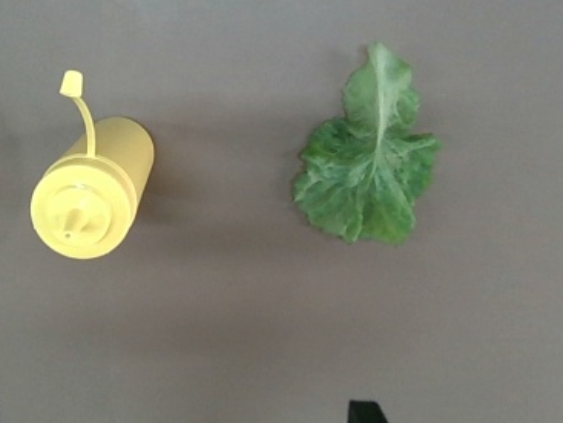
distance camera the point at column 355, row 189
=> 52.0 cm or so.
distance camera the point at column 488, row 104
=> 52.0 cm or so.
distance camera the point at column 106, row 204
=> 34.9 cm or so.
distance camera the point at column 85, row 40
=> 47.1 cm or so.
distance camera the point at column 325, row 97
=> 50.5 cm or so.
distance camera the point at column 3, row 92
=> 47.9 cm or so.
